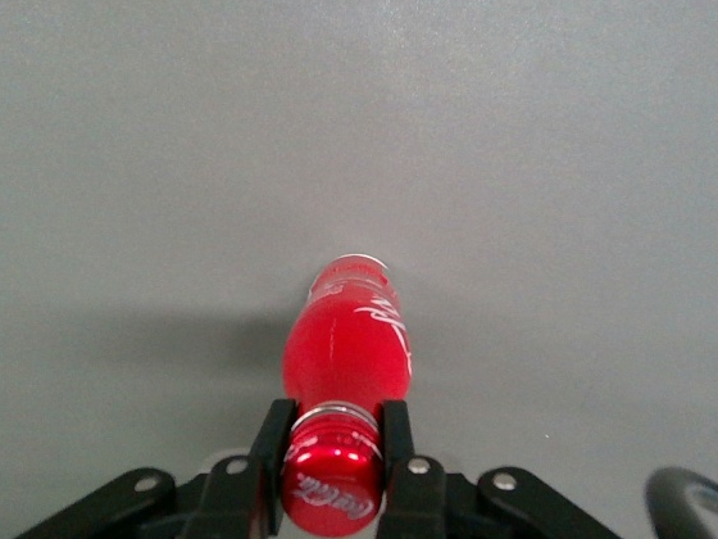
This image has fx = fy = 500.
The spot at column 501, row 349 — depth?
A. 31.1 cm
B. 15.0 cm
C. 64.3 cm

A

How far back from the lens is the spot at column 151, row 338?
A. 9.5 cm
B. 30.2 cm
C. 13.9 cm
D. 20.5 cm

B

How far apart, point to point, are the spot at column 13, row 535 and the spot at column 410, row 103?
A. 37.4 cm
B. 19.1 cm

A

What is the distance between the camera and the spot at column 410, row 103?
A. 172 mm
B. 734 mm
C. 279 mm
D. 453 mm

C

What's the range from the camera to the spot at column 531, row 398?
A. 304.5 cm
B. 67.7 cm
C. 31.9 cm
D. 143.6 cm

C

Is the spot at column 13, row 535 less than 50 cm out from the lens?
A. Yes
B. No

A

